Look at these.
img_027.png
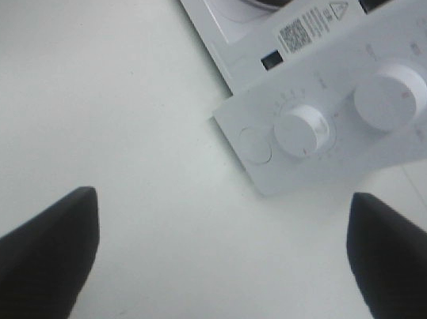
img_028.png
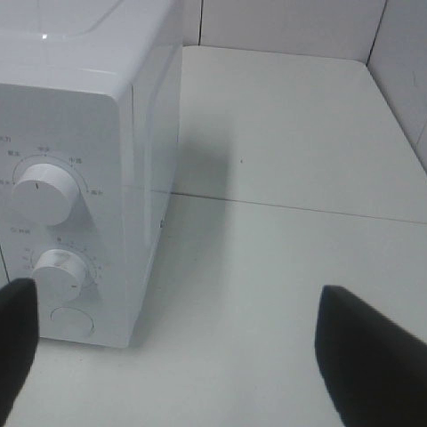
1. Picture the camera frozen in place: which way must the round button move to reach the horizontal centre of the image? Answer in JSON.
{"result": "right"}
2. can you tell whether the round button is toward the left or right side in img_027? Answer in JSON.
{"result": "right"}
